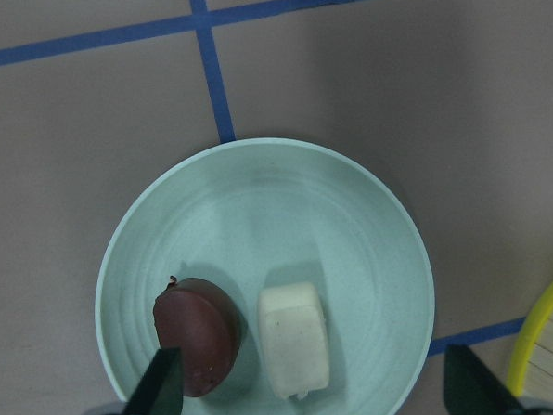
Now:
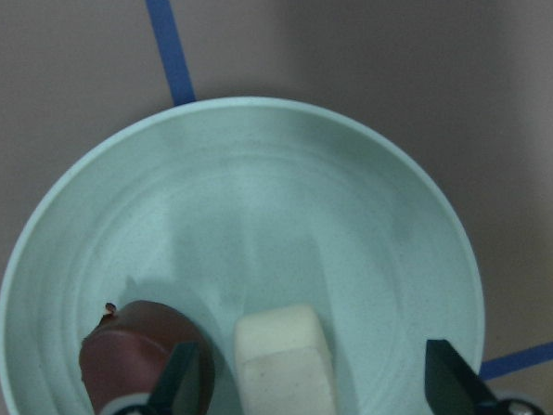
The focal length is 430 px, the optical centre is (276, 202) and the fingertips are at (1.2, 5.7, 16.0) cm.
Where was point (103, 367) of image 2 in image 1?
[169, 316]
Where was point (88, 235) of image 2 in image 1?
[158, 230]
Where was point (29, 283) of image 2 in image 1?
[118, 261]
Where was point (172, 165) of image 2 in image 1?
[217, 183]
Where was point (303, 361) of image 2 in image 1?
[305, 315]
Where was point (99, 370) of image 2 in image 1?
[167, 318]
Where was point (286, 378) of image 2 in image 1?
[294, 327]
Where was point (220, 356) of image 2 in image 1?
[245, 322]
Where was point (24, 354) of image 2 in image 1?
[110, 312]
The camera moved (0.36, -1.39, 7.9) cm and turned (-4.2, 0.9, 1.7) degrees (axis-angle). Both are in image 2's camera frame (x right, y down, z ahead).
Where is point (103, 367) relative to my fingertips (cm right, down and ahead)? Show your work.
Match in image 1: (169, 316)
Lens distortion: small
Without the rotation = (169, 316) rotated by (4.2, -0.9, -1.7) degrees = (167, 286)
Shift in y = 286 − 367 = -81 px
Pixels from centre = 286 − 202 = 84 px
Depth = (focal length × move down − pixels from centre × move ahead) / shift = (430 × (-1.39) − 84 × 7.9) / (-81) = (-597.7 − 663.6) / (-81) = -1261.3 / (-81) = 15.6 cm
Right of the camera = (x − centre x) × depth / focal length = (103 − 276) × 15.6 / 430 = -6.3 cm
Down from the camera = (y − centre y) × depth / focal length = (367 − 202) × 15.6 / 430 = 6.0 cm
From the fingertips = (right, down, depth) − fingertips = (-6.3, 6.0, 15.6) − (1.2, 5.7, 16.0) = (-7.5, 0.3, -0.4) cm
Is that point where the fingertips would close? no
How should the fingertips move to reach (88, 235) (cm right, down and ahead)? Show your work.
Match in image 1: (158, 230)
Lens distortion: small
Without the rotation = (158, 230) rotated by (4.2, -0.9, -1.7) degrees = (151, 202)
Shift in x = 151 − 88 = 63 px
Pixels from centre = 151 − 276 = -125 px
Depth = (focal length × move right − pixels from centre × move ahead) / shift = (430 × 0.36 − (-125) × 7.9) / 63 = (154.8 − (-987.5)) / 63 = 1142.3 / 63 = 18.1 cm
Right of the camera = (x − centre x) × depth / focal length = (88 − 276) × 18.1 / 430 = -7.9 cm
Down from the camera = (y − centre y) × depth / focal length = (235 − 202) × 18.1 / 430 = 1.4 cm
From the fingertips = (right, down, depth) − fingertips = (-7.9, 1.4, 18.1) − (1.2, 5.7, 16.0) = (-9.1, -4.3, 2.1) cm
Is that point where the fingertips would close? no
